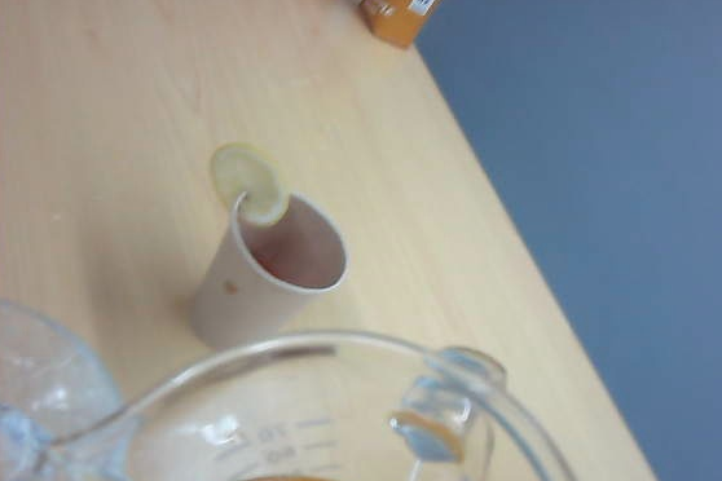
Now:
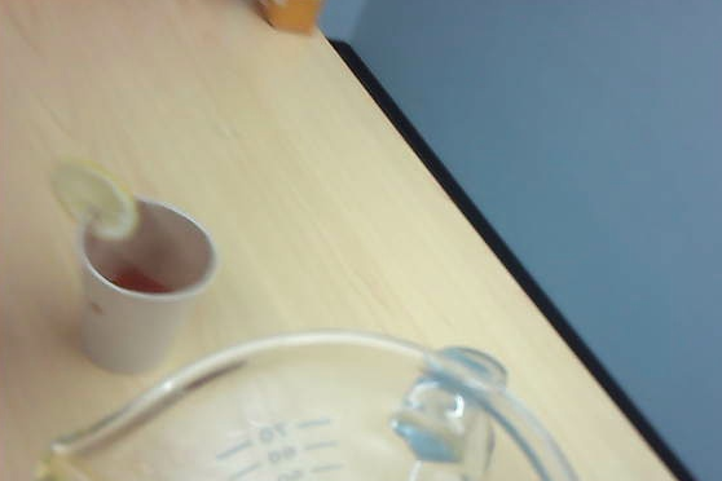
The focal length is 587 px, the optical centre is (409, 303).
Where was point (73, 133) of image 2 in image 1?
[194, 106]
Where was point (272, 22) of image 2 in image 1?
[374, 30]
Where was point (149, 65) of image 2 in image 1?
[263, 50]
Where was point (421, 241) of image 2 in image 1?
[489, 269]
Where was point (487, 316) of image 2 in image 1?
[542, 354]
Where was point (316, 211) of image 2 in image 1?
[400, 222]
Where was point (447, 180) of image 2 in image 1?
hidden
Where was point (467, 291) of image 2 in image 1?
[527, 326]
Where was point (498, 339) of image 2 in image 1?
[551, 379]
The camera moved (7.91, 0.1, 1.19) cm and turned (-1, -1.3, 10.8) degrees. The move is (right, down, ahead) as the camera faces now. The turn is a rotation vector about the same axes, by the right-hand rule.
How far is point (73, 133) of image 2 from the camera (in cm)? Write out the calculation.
Match in image 1: (194, 106)
Lens distortion: small
With the camera's turn undone = (194, 106) rotated by (1, 1.3, -10.8) degrees = (174, 139)
Disparity in x = 174 - 73 = 101 px
Pixels from centre = 174 - 409 = -235 px
Depth = (focal length * move right - pixels from centre * move ahead) / disparity = (587 * 7.91 - (-235) * 1.19) / 101 = (4643.17 - (-279.65)) / 101 = 4922.82 / 101 = 48.7 cm
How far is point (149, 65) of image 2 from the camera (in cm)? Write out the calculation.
Match in image 1: (263, 50)
Lens distortion: small
With the camera's turn undone = (263, 50) rotated by (1, 1.3, -10.8) degrees = (230, 70)
Disparity in x = 230 - 149 = 81 px
Pixels from centre = 230 - 409 = -179 px
Depth = (focal length * move right - pixels from centre * move ahead) / disparity = (587 * 7.91 - (-179) * 1.19) / 81 = (4643.17 - (-213.01)) / 81 = 4856.18 / 81 = 60.0 cm
